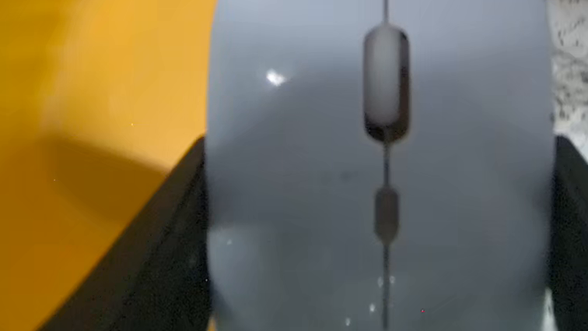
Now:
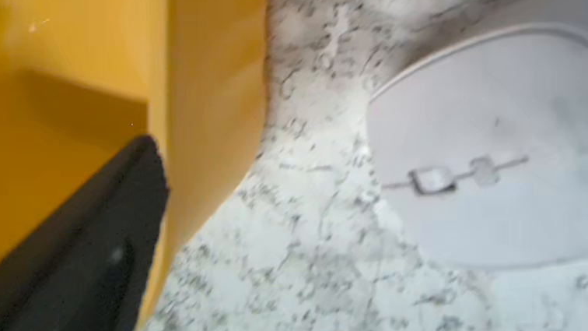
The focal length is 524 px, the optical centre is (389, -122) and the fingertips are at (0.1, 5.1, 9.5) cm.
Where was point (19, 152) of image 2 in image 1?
[32, 227]
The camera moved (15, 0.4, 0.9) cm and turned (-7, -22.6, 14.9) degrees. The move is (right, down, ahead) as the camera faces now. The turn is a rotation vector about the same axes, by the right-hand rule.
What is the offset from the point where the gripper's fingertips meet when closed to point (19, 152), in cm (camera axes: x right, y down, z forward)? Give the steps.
Match in image 1: (32, 227)
Lens distortion: small
Without the rotation = (32, 227) rotated by (7, 22.6, -14.9) degrees = (363, 145)
Shift in x = 363 - 19 = 344 px
Pixels from centre = 363 - 389 = -26 px
Depth = (focal length × move right - pixels from centre × move ahead) / shift = (524 × 15 - (-26) × 0.9) / 344 = (7860 - (-23.4)) / 344 = 7883.4 / 344 = 22.9 cm
Right of the camera ≈ -16.2 cm
Down from the camera ≈ 11.2 cm
From the fingertips = (right, down, depth) - fingertips = (-16.2, 11.2, 22.9) - (0.1, 5.1, 9.5) = (-16.3, 6.1, 13.4) cm
If I closed now, would that point be between the fingertips? no
